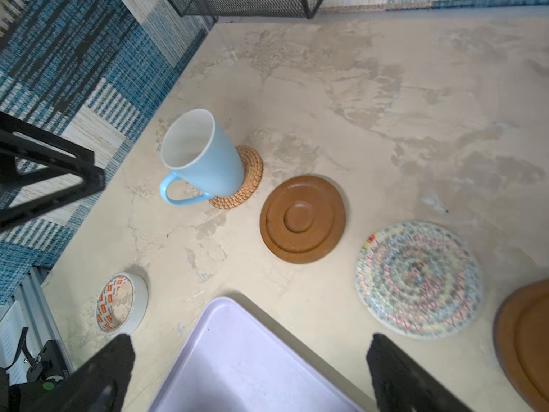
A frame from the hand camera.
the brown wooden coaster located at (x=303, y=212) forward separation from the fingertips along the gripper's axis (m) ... 0.22
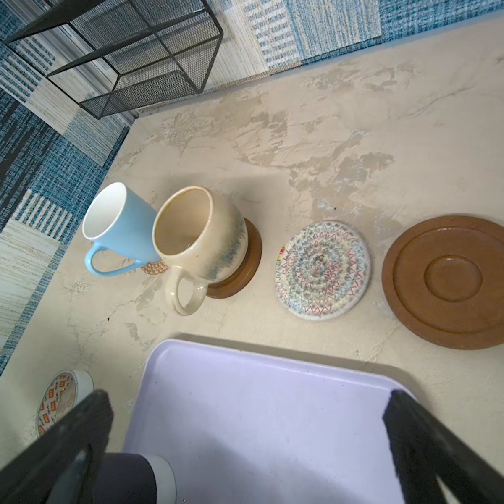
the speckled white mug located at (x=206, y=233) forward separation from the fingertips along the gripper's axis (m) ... 0.20
